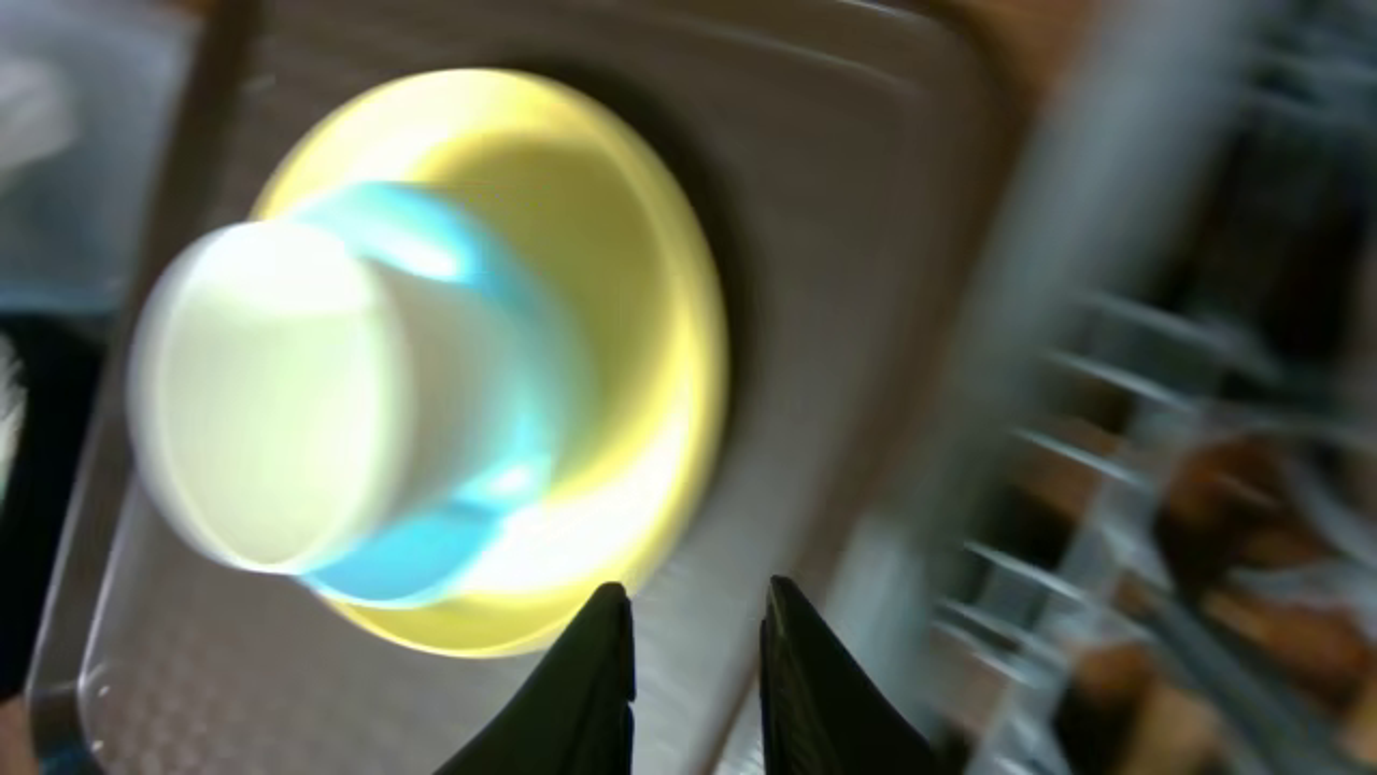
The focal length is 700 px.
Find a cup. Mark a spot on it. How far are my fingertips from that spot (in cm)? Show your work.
Where the fingertips would meet: pixel (680, 640), depth ~ 9.5 cm
Cup: pixel (356, 364), depth ~ 14.7 cm
Forward = object depth - fingertip depth = 14.7 - 9.5 = 5.2 cm
Right of the fingertips ~ -6.9 cm
Down from the fingertips ~ -3.9 cm
Total distance = sqrt(forward**2 + right**2 + down**2) = sqrt(5.2**2 + (-6.9)**2 + (-3.9)**2) = 9.5 cm
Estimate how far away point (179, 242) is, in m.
0.287
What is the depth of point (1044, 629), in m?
0.169
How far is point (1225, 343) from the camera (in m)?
0.158
